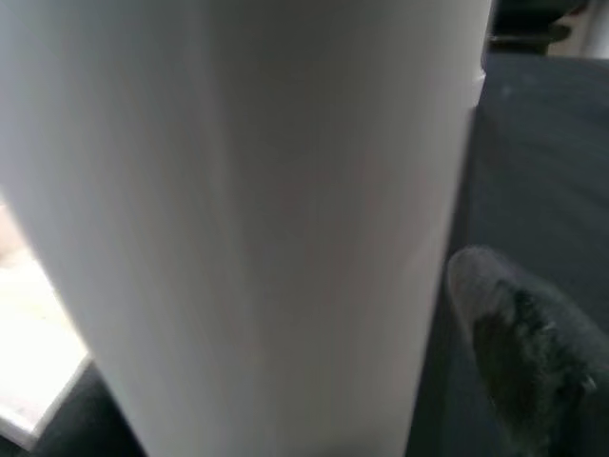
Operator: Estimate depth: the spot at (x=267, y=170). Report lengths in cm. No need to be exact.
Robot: Its depth is about 6 cm.
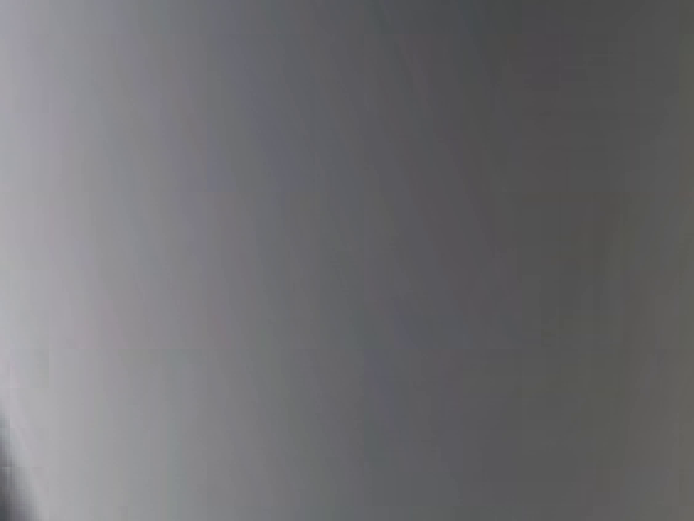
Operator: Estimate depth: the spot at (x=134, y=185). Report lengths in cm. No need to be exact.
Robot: Its depth is about 5 cm.
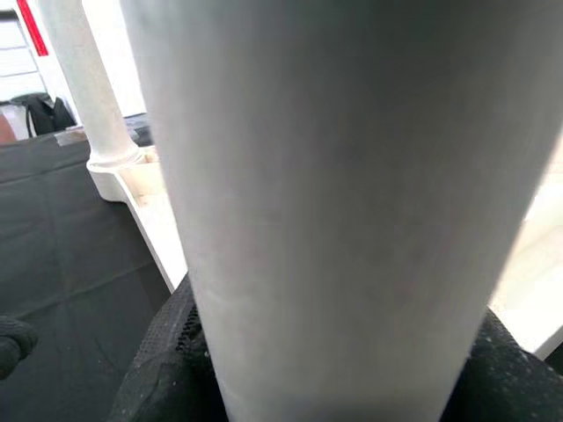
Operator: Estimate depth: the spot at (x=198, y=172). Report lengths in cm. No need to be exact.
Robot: Its depth is about 5 cm.
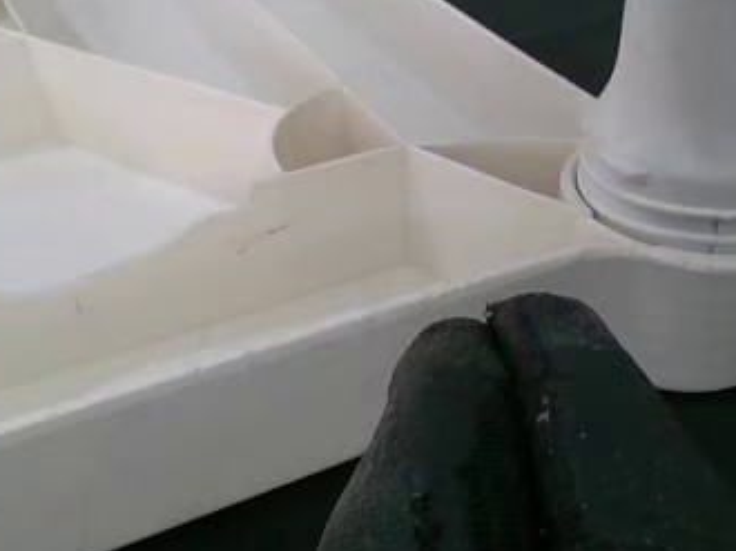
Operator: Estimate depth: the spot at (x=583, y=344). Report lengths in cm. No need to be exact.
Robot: Its depth is about 8 cm.
